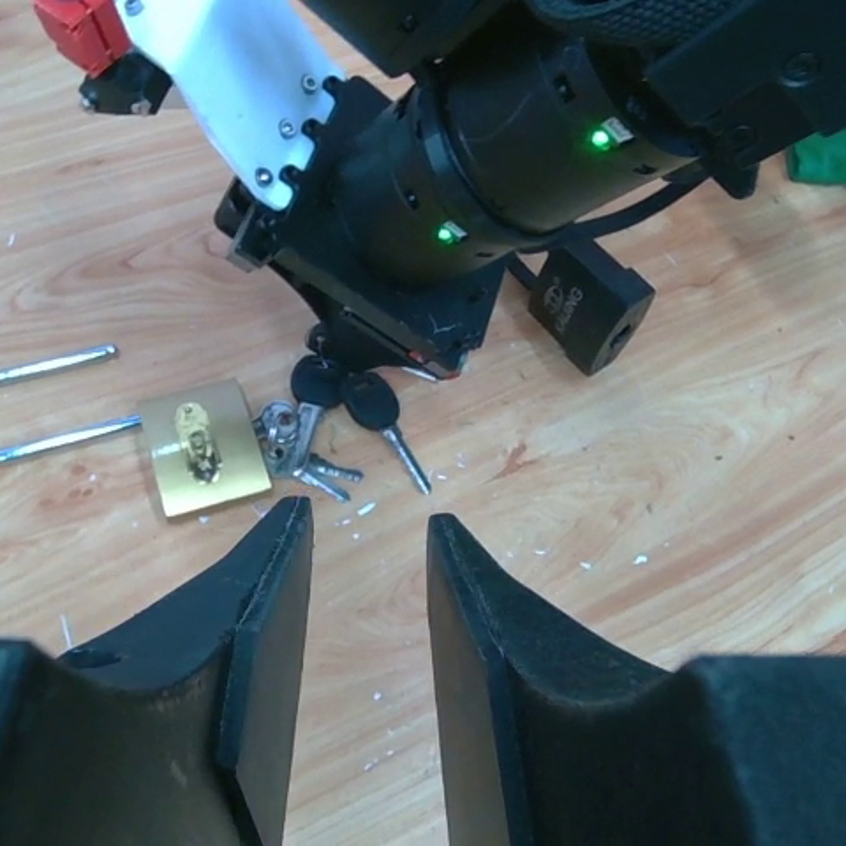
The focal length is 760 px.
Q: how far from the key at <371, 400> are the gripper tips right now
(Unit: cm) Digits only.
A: 20
